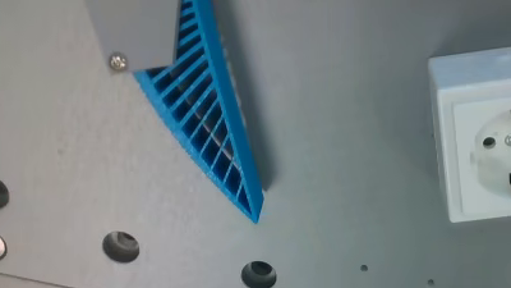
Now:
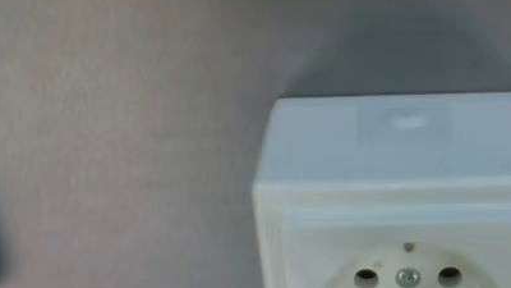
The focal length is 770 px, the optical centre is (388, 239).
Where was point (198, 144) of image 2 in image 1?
[385, 89]
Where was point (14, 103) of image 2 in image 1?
[288, 76]
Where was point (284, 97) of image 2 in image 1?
[432, 57]
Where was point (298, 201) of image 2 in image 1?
[459, 94]
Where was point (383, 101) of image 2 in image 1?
[486, 52]
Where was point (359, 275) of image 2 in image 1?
[485, 143]
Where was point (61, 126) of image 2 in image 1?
[312, 86]
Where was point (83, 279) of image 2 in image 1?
[318, 178]
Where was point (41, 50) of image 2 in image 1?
[304, 45]
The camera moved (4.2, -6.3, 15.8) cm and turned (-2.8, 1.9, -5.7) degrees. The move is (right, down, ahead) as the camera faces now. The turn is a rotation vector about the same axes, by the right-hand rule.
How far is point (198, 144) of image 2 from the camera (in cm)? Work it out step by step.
Same point in image 1: (385, 89)
Lens distortion: small
With the camera's turn undone = (385, 89) rotated by (2.8, -1.9, 5.7) degrees = (376, 49)
Parallax in x = 376 - 198 = 178 px
Pixels from centre = 376 - 388 = -12 px
Depth = (focal length * move right - pixels from centre * move ahead) / parallax = (770 * 4.2 - (-12) * 15.8) / 178 = (3234 - (-189.6)) / 178 = 3423.6 / 178 = 19.2 cm
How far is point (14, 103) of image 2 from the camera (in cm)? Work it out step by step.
Same point in image 1: (288, 76)
Lens distortion: small
With the camera's turn undone = (288, 76) rotated by (2.8, -1.9, 5.7) degrees = (279, 25)
Parallax in x = 279 - 14 = 265 px
Pixels from centre = 279 - 388 = -109 px
Depth = (focal length * move right - pixels from centre * move ahead) / parallax = (770 * 4.2 - (-109) * 15.8) / 265 = (3234 - (-1722.2)) / 265 = 4956.2 / 265 = 18.7 cm
